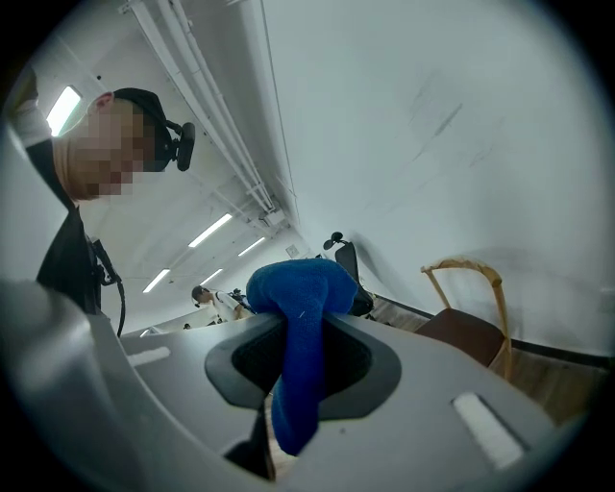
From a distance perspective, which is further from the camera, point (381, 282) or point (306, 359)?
point (381, 282)

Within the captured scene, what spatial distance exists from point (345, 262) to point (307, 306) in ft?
4.955

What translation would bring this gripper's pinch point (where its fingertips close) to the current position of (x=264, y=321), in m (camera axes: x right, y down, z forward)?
(-0.019, -0.004, -0.026)

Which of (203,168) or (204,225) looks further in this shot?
(204,225)

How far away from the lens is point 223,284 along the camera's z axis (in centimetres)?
589.7

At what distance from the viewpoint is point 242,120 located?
2.063 m

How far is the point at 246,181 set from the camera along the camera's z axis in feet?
7.829

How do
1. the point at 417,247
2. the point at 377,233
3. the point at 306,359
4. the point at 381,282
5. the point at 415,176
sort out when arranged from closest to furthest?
the point at 306,359 < the point at 415,176 < the point at 417,247 < the point at 377,233 < the point at 381,282

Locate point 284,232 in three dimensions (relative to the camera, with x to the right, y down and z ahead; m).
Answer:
(-0.966, -0.381, 6.029)

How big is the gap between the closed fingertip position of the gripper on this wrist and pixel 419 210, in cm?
73.7

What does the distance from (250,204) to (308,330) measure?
183.34 inches

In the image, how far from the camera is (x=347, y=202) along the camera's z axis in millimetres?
1168

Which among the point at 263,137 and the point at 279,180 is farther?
the point at 279,180

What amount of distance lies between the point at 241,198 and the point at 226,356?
4389 mm

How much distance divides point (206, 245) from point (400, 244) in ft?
17.577

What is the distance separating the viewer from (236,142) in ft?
5.272

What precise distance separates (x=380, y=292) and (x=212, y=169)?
3.818 m

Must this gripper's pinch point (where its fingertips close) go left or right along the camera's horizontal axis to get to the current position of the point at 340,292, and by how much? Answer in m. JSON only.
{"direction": "right", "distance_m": 0.032}

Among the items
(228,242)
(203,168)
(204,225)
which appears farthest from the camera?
(228,242)

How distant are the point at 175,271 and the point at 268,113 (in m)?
5.503

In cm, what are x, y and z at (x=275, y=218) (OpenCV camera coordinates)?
(-107.3, -74.1, 468.0)

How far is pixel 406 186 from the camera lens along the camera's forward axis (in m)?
0.567

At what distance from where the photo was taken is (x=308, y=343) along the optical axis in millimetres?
88

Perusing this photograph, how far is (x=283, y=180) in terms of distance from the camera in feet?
8.365

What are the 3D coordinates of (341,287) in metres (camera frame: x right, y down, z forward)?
(0.026, 0.036, 0.109)

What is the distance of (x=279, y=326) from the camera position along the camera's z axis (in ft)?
0.269

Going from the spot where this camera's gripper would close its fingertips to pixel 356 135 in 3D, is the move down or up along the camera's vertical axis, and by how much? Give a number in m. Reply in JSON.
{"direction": "up", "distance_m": 0.580}
